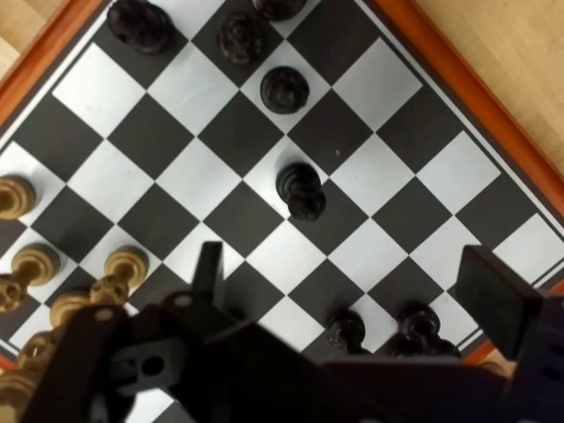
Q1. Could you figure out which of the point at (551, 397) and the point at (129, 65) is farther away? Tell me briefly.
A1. The more distant is the point at (129, 65).

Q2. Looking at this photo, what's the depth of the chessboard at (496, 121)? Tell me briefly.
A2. 28.0 cm from the camera.

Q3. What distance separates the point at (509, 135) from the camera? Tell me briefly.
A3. About 28.4 cm from the camera.

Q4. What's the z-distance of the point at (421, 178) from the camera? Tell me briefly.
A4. The point at (421, 178) sits about 28.5 cm away.

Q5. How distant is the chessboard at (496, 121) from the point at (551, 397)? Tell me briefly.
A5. Close to 23.9 cm.

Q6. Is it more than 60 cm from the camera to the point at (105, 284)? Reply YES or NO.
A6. NO

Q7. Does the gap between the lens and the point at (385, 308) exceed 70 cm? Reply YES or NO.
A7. NO

